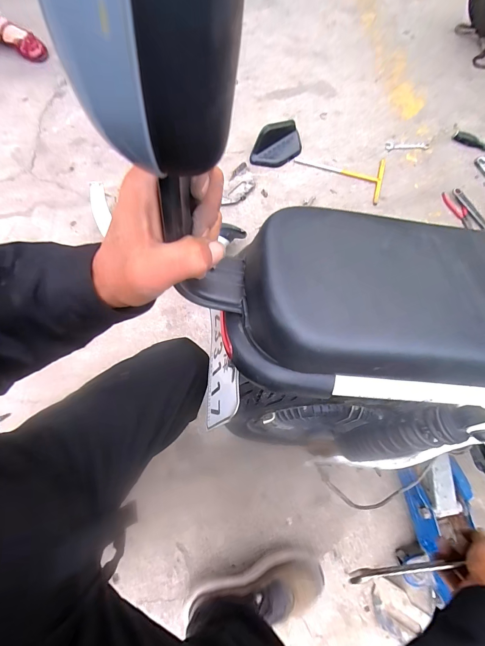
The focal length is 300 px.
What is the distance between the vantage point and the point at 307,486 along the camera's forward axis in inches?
27.03

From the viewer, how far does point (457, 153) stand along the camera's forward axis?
101.1 centimetres

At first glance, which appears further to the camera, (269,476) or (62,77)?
(62,77)

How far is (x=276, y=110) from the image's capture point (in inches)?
41.66

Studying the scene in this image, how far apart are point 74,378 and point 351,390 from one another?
74.6 centimetres

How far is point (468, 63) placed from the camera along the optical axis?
119.0cm

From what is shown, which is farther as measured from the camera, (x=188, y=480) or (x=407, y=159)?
(x=407, y=159)

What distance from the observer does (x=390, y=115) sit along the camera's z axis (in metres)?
1.051

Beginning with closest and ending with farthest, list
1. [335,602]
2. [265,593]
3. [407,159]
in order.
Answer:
[265,593]
[335,602]
[407,159]

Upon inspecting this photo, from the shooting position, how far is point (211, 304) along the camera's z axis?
0.240 metres

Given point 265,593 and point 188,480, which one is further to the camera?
point 188,480

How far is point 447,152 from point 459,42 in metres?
0.669

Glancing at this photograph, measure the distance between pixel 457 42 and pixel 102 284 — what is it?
6.017ft

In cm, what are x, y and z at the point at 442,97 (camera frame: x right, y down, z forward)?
(72.4, -81.6, 109.2)

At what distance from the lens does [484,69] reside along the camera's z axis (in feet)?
3.863

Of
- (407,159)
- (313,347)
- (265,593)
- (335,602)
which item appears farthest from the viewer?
(407,159)

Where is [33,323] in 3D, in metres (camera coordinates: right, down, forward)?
(-0.177, 0.000, 0.255)

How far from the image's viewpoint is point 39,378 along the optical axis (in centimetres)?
76.9

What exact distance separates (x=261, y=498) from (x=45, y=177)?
1.120m

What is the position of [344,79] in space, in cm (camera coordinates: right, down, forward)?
(37.3, -89.0, 110.1)

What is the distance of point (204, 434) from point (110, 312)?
0.575m

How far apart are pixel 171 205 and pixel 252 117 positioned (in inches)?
43.35

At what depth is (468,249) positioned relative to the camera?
0.263 m
